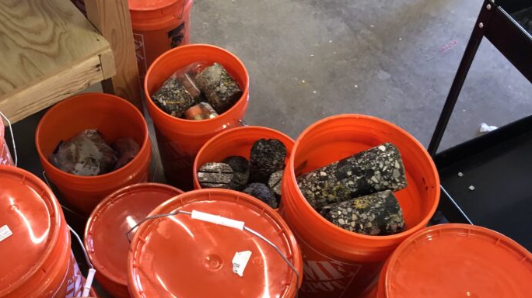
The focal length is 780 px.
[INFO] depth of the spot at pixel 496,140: 193 cm.
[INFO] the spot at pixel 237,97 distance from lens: 179 cm.
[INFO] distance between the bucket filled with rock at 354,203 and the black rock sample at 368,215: 4 cm.
